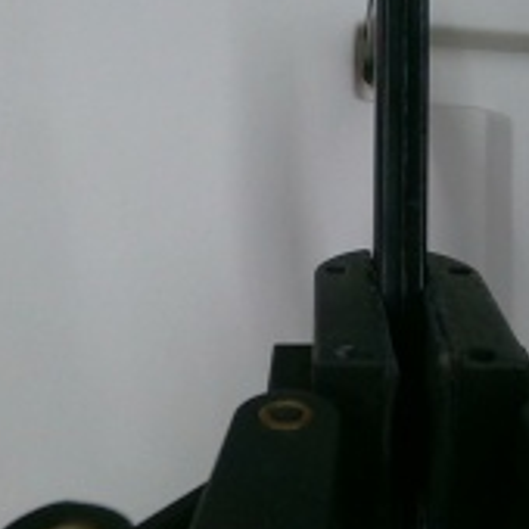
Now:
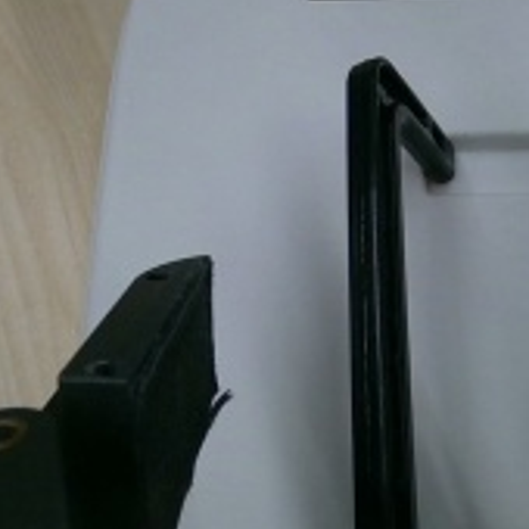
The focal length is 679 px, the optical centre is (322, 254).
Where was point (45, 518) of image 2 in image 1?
on the gripper
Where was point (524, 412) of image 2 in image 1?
out of view
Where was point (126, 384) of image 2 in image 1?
on the gripper
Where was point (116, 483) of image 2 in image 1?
on the gripper
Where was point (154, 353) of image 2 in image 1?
on the gripper
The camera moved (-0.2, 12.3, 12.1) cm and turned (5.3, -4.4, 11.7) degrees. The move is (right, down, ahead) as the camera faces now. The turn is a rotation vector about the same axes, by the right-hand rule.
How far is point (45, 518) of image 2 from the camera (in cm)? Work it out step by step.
In image 1: it moves with the camera, so can't triangulate
Depth by eye ≈ 5.6 cm
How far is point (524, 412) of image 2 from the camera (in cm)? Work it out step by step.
In image 1: out of view, so can't triangulate
Depth by eye ≈ 15.1 cm
